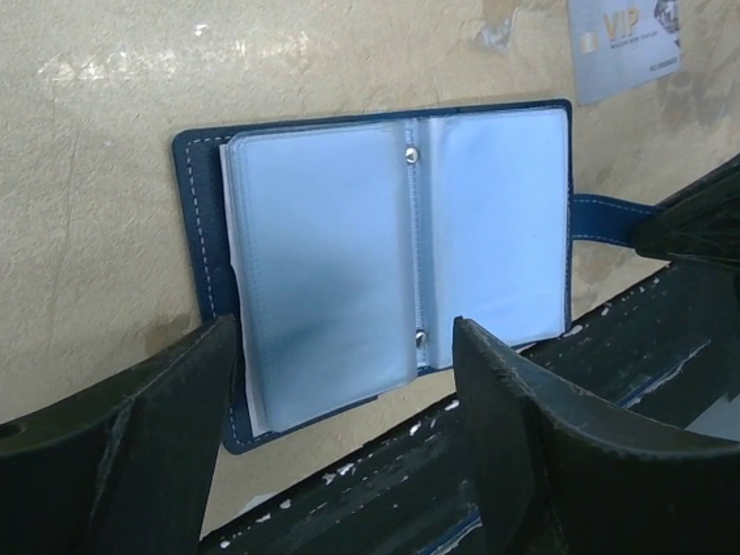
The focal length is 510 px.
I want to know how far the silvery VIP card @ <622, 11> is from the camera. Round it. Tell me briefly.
Looks like 24 cm.

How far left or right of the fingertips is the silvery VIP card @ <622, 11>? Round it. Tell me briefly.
Maybe 13 cm to the right.

